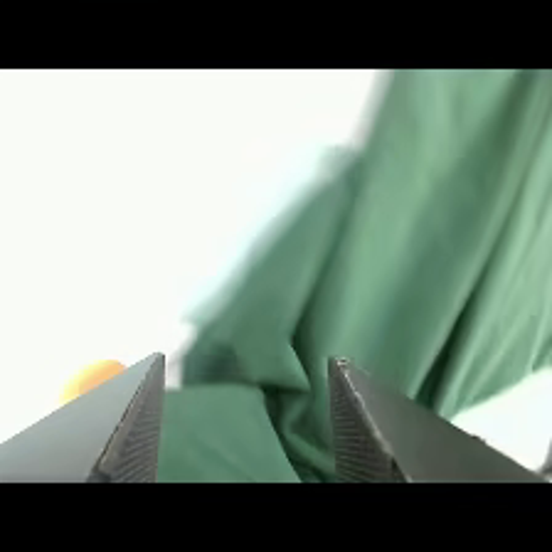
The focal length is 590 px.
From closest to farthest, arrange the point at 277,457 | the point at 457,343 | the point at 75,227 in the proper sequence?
1. the point at 75,227
2. the point at 277,457
3. the point at 457,343

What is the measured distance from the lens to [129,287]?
0.28 m

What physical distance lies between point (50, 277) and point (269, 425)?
0.558 feet

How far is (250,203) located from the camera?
315mm

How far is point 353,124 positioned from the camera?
351 mm

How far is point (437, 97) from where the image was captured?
1.298 ft

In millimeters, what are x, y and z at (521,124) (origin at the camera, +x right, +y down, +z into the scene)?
(206, -126, 462)

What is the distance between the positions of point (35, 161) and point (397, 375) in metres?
0.30

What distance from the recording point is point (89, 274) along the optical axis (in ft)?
0.87

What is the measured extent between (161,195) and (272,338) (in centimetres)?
11.5

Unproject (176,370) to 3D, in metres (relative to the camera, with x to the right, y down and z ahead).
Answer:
(-0.042, 0.044, 0.308)

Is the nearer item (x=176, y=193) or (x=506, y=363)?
(x=176, y=193)

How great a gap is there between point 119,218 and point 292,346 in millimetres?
149

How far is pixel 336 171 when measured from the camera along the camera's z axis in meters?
0.35

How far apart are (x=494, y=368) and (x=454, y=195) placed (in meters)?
0.20

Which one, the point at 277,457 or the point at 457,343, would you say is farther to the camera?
the point at 457,343

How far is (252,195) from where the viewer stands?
12.38 inches

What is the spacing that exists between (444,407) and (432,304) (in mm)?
111

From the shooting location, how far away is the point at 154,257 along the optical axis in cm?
28.4

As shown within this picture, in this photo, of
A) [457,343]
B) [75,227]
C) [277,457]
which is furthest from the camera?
[457,343]

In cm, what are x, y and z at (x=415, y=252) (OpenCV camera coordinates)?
(11.4, -2.4, 42.7)

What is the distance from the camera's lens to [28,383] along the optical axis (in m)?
0.26

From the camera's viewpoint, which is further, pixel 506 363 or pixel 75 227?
pixel 506 363
